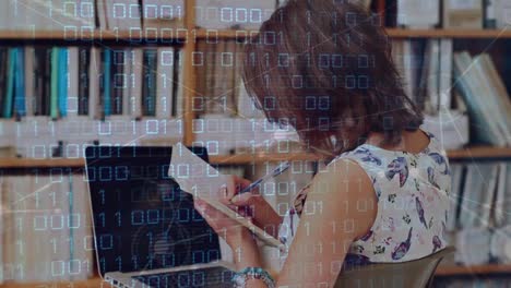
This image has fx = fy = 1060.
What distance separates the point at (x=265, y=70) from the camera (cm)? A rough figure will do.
around 176 centimeters
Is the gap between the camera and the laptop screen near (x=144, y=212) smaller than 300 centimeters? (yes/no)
yes
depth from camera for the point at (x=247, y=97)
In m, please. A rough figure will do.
around 1.75 meters
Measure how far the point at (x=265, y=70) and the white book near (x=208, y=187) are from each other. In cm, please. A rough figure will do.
around 22 centimeters
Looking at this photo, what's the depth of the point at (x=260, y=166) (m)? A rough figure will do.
around 1.76 meters
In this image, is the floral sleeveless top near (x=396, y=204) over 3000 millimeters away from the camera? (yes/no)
no
